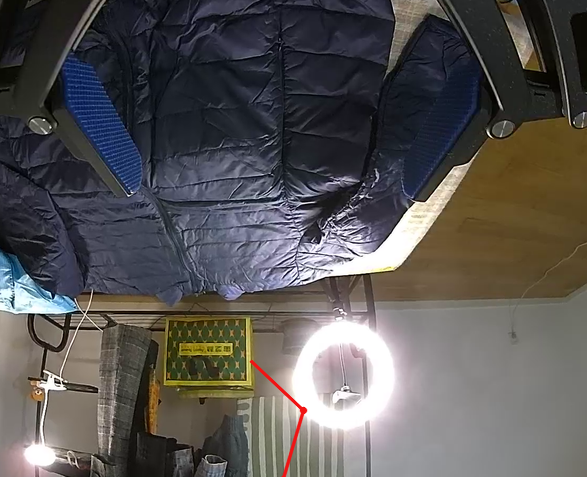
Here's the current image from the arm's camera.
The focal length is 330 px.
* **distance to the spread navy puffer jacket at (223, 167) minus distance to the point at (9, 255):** -2.7 inches
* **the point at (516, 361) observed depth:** 65.7 inches
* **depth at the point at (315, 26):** 10.9 inches
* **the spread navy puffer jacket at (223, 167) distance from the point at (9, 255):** 19.7 inches
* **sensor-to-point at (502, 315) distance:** 71.7 inches
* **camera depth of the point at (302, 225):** 23.3 inches
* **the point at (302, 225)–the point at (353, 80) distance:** 12.1 inches
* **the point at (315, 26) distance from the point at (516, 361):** 88.1 inches
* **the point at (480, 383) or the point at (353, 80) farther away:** The point at (480, 383)
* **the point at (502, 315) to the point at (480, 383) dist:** 20.0 inches
